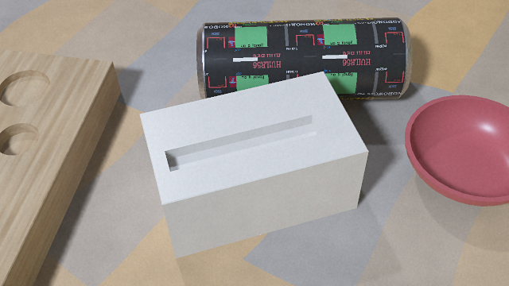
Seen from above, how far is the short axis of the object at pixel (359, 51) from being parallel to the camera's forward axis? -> About 1°
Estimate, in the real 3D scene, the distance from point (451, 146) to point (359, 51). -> About 8.3 cm
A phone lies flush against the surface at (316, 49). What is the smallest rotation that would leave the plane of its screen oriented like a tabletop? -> About 33°
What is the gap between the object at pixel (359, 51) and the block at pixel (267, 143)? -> About 1.2 cm
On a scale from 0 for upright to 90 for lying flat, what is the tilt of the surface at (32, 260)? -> About 0°
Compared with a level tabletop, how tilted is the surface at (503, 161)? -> About 17°
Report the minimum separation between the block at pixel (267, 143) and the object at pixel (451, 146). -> About 3.4 cm
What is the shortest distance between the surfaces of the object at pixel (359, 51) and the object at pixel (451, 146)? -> About 1.6 cm
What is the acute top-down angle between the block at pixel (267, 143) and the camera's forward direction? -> About 74°
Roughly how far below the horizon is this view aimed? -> About 50°
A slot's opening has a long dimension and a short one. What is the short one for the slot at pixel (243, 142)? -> About 1.4 cm
